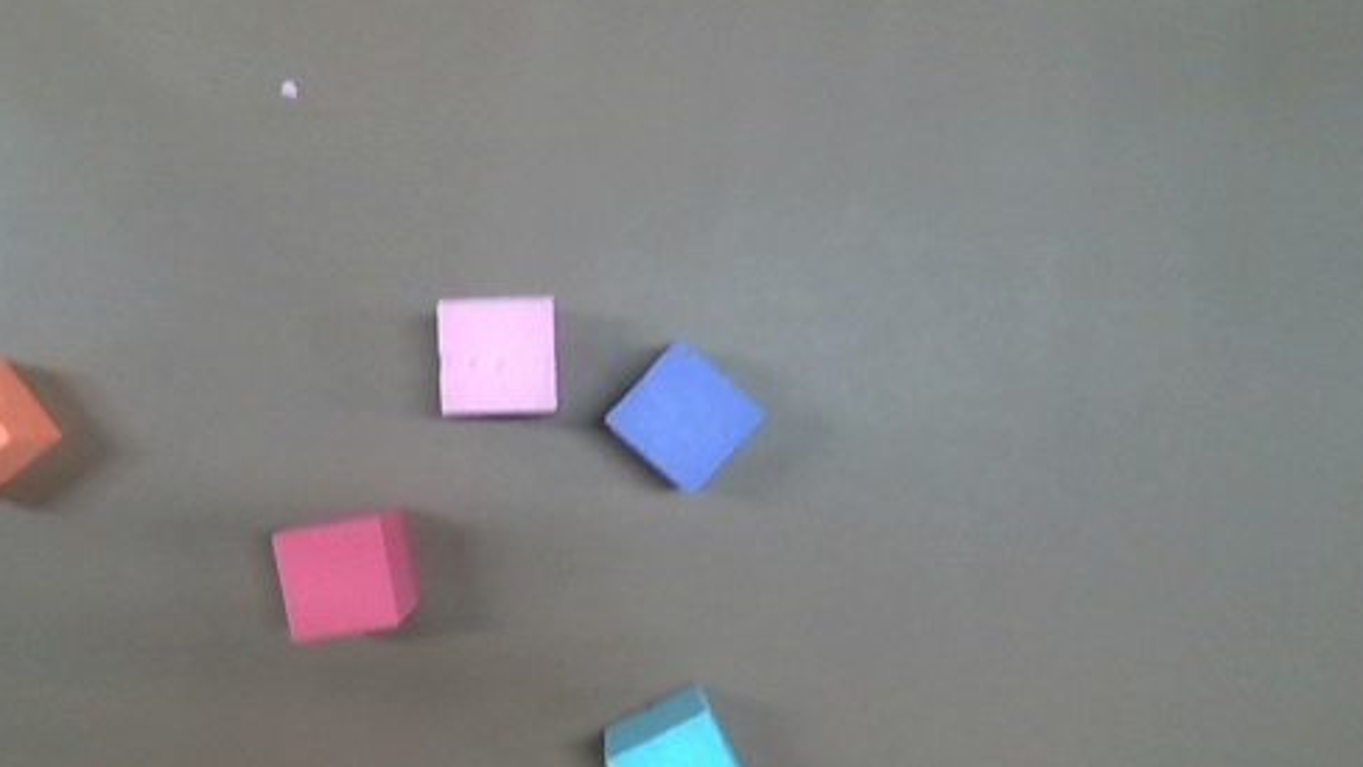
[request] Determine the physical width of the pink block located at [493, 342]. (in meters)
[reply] Around 0.061 meters, I'd say.
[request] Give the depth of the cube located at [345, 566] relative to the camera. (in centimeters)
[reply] It's roughly 57.4 centimeters from the lens.
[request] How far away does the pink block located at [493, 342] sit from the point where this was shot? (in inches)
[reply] It's about 22.5 inches away.
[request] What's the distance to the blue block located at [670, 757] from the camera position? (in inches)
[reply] It's roughly 22.5 inches from the lens.
